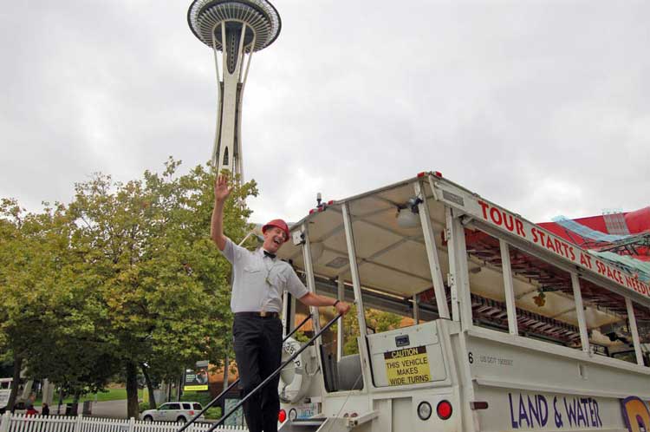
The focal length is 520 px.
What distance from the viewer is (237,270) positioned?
150 inches

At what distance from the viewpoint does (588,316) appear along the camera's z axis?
7.87 meters

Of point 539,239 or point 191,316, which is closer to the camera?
point 539,239

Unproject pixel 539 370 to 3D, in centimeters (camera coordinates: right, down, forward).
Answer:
(194, 140, 473)

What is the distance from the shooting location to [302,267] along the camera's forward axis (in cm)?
647

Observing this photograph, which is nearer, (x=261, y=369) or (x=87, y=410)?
(x=261, y=369)

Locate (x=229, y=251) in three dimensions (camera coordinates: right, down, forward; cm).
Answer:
(-68, 25, 370)

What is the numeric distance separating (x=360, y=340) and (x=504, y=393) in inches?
50.1

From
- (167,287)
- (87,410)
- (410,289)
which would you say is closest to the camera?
(410,289)

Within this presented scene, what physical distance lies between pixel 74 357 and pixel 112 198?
219 inches

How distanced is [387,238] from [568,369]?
7.56ft

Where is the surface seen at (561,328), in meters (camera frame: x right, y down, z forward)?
(3.91, 1.86, 8.67)

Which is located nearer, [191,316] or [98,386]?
[191,316]

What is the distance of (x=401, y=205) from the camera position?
5098 mm

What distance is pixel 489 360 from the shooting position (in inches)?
168

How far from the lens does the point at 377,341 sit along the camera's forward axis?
4.59 meters

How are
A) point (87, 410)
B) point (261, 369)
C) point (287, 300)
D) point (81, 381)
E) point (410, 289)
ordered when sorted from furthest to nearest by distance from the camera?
point (87, 410), point (81, 381), point (410, 289), point (287, 300), point (261, 369)

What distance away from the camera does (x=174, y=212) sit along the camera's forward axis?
18609mm

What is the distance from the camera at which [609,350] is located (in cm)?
836

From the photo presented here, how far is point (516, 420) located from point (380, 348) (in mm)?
1243

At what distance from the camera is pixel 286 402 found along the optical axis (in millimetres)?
5262

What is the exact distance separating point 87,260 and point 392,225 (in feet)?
47.0

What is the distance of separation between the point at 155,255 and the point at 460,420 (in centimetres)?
1491
